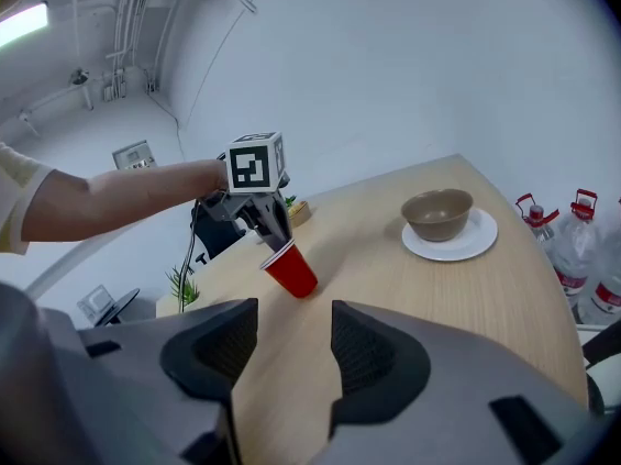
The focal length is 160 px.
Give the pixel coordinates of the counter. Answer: [384, 277]
